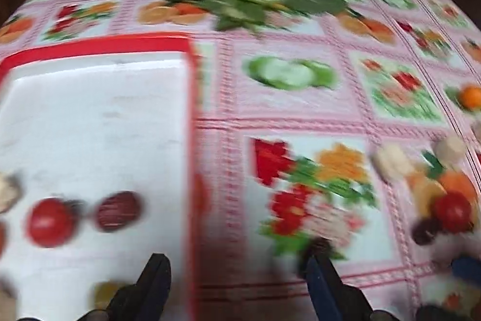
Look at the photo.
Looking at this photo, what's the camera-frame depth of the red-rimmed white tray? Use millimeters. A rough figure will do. 225 mm
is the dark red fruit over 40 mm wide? no
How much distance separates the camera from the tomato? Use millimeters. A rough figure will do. 145 mm
